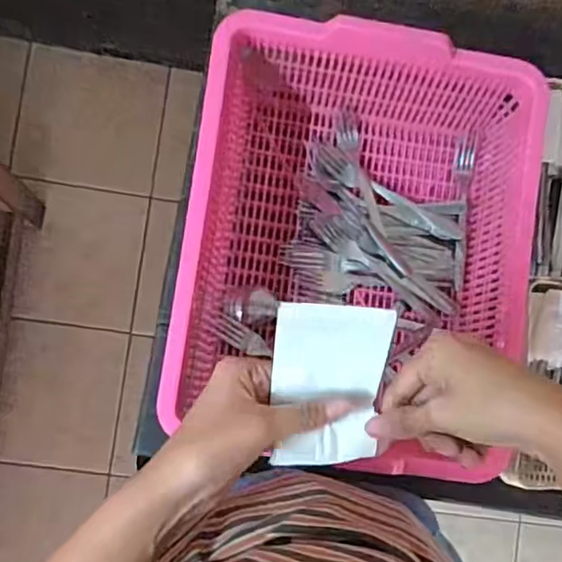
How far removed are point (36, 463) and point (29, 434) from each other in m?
0.063

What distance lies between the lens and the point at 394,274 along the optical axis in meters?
0.653

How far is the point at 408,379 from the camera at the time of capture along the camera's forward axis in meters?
0.391

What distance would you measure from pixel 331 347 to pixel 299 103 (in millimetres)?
374

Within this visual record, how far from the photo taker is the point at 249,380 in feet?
1.270

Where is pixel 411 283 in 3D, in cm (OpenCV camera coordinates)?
(13.7, 0.7, 65.0)

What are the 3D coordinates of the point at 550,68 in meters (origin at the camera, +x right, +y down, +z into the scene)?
(0.312, -0.238, 0.750)

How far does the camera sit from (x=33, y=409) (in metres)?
1.258

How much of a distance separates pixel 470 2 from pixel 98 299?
0.979 m

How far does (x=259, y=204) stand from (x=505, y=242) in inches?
10.03

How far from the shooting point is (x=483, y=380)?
34.8 centimetres

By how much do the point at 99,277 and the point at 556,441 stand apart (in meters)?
1.237

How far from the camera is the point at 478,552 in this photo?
1274 mm

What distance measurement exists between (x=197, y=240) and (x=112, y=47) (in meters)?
1.191

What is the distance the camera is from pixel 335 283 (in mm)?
644

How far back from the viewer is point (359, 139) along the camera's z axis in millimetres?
675

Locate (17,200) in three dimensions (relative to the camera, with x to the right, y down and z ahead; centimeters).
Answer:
(-49.2, -13.9, 124.0)

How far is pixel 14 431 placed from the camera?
1.235 meters
